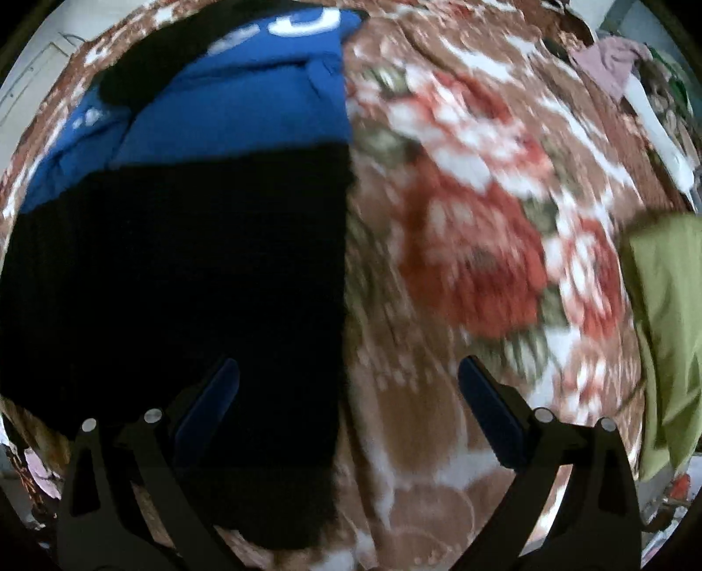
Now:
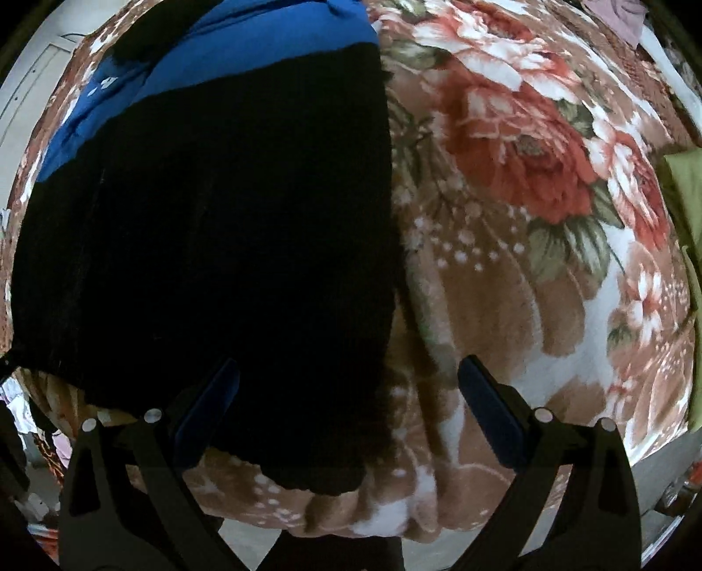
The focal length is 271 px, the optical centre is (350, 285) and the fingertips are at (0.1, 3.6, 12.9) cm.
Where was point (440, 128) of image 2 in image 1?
[396, 243]
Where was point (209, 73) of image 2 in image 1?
[185, 149]
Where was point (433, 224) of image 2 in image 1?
[376, 350]
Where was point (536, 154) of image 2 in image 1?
[488, 269]
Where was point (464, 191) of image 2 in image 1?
[409, 316]
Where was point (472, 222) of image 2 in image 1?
[413, 345]
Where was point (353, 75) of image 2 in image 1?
[318, 184]
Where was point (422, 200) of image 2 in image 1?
[370, 326]
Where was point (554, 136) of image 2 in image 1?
[512, 243]
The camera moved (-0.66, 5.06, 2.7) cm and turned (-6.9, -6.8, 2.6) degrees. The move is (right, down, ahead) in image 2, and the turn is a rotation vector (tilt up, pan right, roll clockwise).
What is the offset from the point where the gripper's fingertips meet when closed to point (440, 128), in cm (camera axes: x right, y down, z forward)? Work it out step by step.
In image 1: (396, 243)
Lens distortion: too large to triangulate
Depth ≈ 14.6 cm
Right of the camera ≈ 5.7 cm
Down from the camera ≈ -10.1 cm
Offset = (right, down, depth) - fingertips = (5.7, -10.1, 14.6) - (0.1, 3.6, 12.9) = (5.6, -13.7, 1.7) cm
Would closing now pinch that exact spot? no
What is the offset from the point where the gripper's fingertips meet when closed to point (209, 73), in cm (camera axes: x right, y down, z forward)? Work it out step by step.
In image 1: (185, 149)
Lens distortion: too large to triangulate
Depth ≈ 15.8 cm
Right of the camera ≈ -12.5 cm
Down from the camera ≈ -18.6 cm
Offset = (right, down, depth) - fingertips = (-12.5, -18.6, 15.8) - (0.1, 3.6, 12.9) = (-12.6, -22.2, 2.9) cm
Would closing now pinch that exact spot? no
